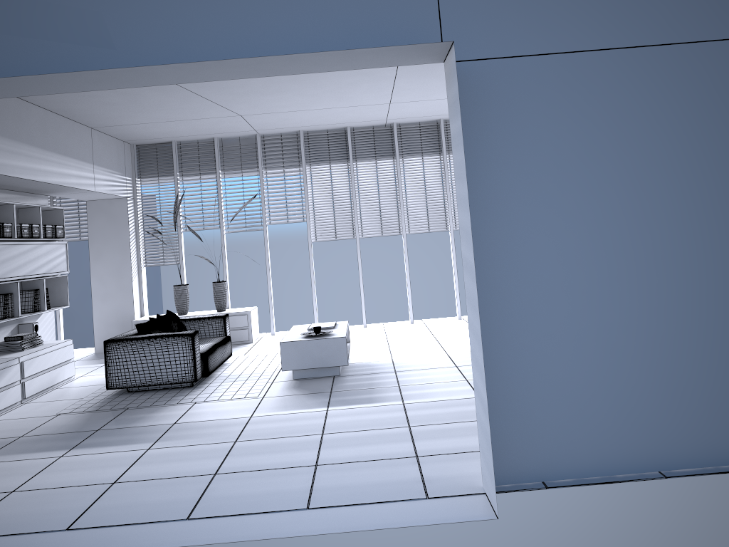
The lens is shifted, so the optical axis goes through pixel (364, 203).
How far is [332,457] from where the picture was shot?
3.86 m

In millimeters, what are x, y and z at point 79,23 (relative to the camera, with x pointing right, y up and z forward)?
(-1525, 965, 3356)

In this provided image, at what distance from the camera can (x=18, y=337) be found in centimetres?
660

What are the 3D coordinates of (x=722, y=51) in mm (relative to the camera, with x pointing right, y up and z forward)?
(1921, 814, 3362)

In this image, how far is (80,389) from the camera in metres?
6.59

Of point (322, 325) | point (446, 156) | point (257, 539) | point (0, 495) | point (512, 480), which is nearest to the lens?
point (257, 539)

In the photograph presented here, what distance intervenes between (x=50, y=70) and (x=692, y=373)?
12.3 feet

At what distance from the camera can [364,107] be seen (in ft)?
27.2

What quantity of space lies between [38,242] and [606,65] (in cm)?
640

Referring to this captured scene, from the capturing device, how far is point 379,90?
24.4 ft

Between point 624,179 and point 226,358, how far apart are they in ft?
16.9

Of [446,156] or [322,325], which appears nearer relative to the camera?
[322,325]

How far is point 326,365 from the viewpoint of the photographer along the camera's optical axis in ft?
20.0

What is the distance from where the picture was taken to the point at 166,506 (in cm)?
331

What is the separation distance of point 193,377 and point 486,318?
3792mm

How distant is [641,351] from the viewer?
10.7ft

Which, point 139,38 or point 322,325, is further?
point 322,325

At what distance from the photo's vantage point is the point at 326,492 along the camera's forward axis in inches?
131

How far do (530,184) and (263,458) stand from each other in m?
2.37

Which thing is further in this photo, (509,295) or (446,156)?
(446,156)

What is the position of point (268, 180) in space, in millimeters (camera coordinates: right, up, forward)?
(-1472, 356, 9648)

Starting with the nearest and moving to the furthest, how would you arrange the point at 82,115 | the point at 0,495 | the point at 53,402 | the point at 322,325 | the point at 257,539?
the point at 257,539 < the point at 0,495 < the point at 53,402 < the point at 322,325 < the point at 82,115

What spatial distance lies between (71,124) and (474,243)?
19.9 feet
